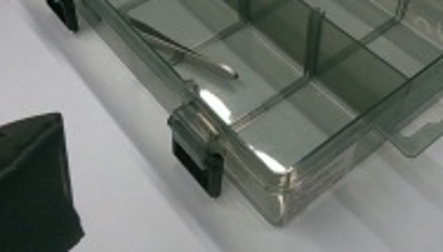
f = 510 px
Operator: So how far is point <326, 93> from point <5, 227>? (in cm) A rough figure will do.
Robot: 17 cm
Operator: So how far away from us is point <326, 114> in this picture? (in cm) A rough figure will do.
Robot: 22 cm
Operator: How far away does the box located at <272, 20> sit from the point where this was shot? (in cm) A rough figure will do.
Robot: 24 cm
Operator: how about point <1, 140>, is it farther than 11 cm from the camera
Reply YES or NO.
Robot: NO
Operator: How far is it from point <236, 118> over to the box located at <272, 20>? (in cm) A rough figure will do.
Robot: 5 cm
